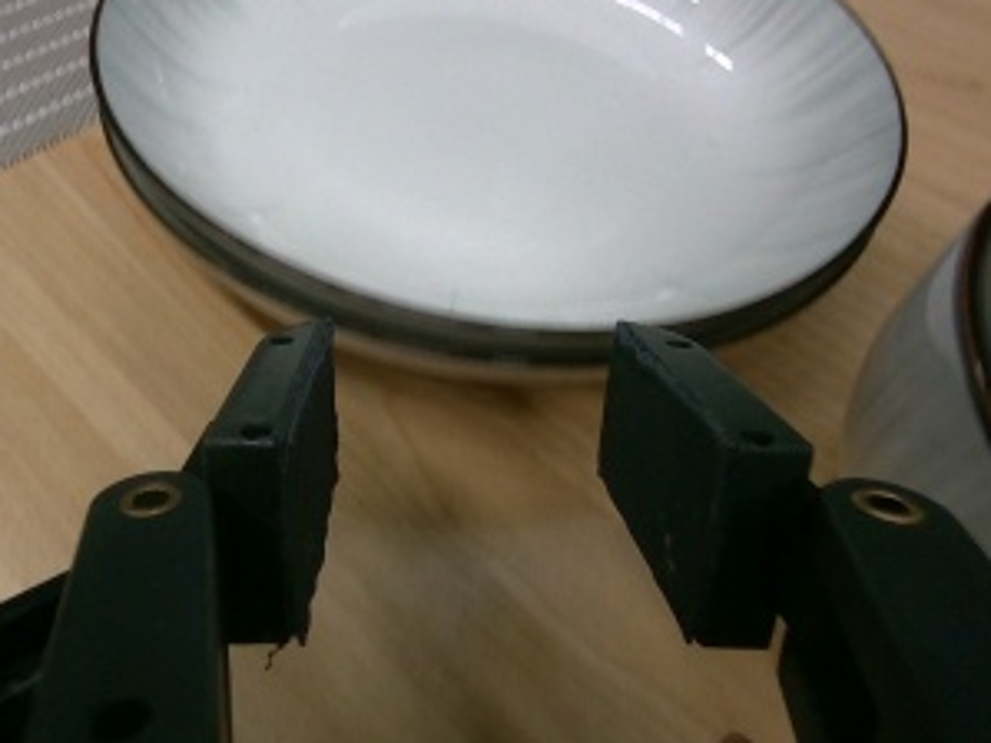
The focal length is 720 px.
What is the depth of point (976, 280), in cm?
8.9
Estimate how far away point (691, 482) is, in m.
0.07
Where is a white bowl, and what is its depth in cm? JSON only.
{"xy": [495, 150], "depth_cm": 18.2}
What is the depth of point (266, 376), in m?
0.08
